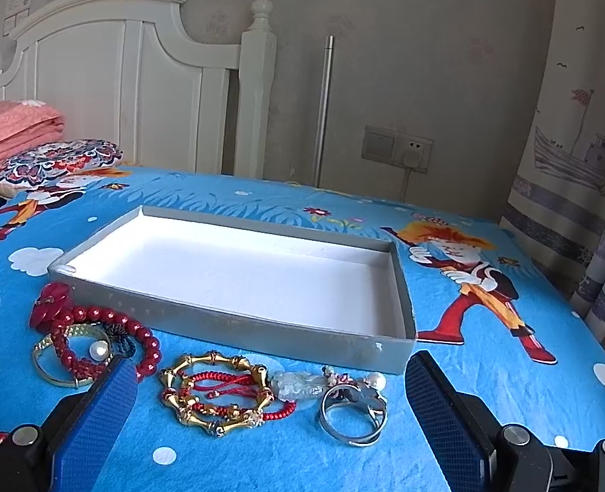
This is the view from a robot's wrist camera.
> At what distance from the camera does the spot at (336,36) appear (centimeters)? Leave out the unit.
84.9
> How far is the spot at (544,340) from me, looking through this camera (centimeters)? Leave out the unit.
30.7
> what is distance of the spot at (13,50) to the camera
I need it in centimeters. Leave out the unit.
120.5
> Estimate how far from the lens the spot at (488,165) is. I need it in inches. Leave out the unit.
33.2
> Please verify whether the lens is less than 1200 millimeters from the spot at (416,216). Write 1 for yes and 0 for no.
1
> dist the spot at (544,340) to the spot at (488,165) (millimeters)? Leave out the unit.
653
